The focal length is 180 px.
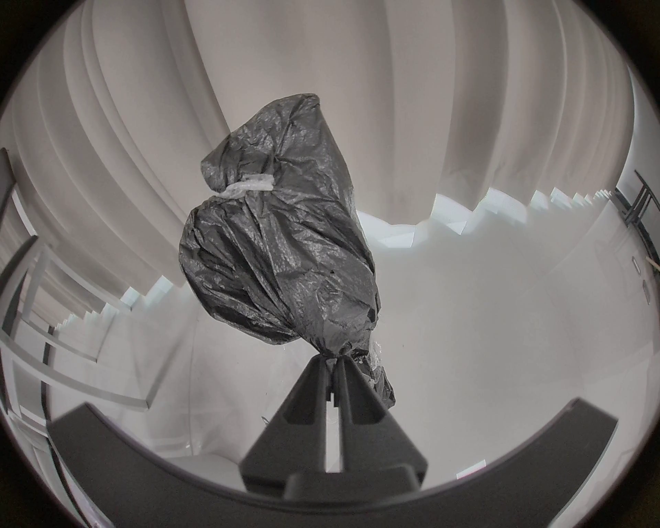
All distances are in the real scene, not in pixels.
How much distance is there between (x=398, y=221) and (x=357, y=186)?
114 mm

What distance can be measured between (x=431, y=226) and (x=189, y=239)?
1.505ft

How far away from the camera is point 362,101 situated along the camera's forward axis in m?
0.211

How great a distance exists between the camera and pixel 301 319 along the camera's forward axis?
68 millimetres

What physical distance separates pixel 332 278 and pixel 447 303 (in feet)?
1.010

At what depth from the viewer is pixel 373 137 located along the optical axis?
254mm

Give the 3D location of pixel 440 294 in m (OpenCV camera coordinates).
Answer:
(0.206, 0.055, 0.295)

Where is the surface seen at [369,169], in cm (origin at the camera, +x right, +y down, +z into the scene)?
(7.5, -17.9, 30.6)

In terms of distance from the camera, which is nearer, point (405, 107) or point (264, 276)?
point (264, 276)

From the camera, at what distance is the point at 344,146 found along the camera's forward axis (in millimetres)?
279

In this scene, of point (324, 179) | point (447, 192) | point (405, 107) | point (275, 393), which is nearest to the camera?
point (324, 179)

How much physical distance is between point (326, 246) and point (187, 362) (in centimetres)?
43.9

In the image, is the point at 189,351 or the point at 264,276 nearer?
the point at 264,276

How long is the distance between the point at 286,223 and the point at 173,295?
574mm

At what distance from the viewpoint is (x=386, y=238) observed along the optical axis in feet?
1.287

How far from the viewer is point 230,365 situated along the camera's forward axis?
0.926 feet

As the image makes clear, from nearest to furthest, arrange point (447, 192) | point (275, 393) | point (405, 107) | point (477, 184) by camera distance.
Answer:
point (405, 107)
point (275, 393)
point (477, 184)
point (447, 192)

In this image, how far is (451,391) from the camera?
199 mm

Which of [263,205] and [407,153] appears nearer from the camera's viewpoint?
[263,205]

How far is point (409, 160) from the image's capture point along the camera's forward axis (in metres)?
0.252

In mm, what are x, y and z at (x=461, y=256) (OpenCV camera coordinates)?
(286, -17, 330)

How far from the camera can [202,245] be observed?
6.8 cm
